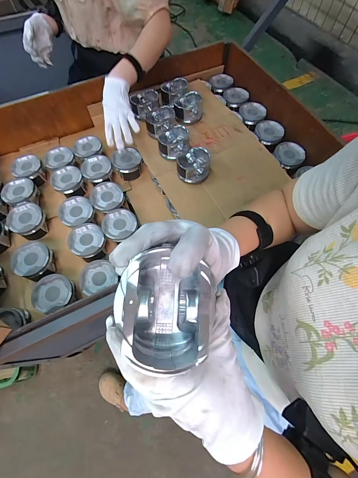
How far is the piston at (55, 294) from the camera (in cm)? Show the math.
Edge pixels: (31, 294), (75, 294)
Actual span ~ 10.8 cm
Span in the image = 75 - 31 = 44 px
Focal length ~ 230 px
Depth = focal length * actual span / span in the image = 230 * 10.8 / 44 = 56.5 cm
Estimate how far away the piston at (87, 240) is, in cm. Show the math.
Edge pixels: (87, 223), (87, 262)
Actual span ~ 10.5 cm
Span in the image = 262 - 223 = 39 px
Depth = focal length * actual span / span in the image = 230 * 10.5 / 39 = 61.9 cm
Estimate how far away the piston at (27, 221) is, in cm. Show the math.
Edge pixels: (5, 222), (46, 222)
Actual span ~ 11.6 cm
Span in the image = 46 - 5 = 41 px
Depth = focal length * actual span / span in the image = 230 * 11.6 / 41 = 65.1 cm
